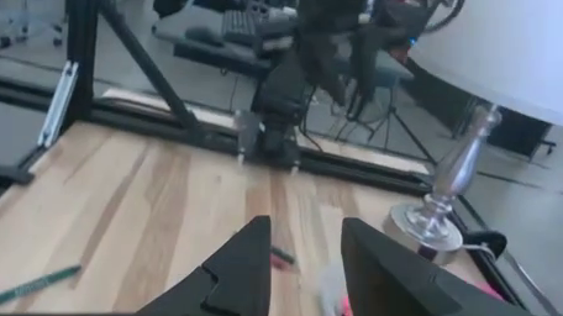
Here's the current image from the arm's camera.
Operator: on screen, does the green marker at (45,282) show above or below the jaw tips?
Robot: below
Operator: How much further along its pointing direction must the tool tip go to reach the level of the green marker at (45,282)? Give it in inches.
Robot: 10.0 inches
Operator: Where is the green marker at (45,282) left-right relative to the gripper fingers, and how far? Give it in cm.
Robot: left by 24.8 centimeters
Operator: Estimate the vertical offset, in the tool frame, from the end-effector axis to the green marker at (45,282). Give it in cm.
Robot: down by 20.9 centimeters
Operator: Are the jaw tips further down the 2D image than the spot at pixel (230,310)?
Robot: no
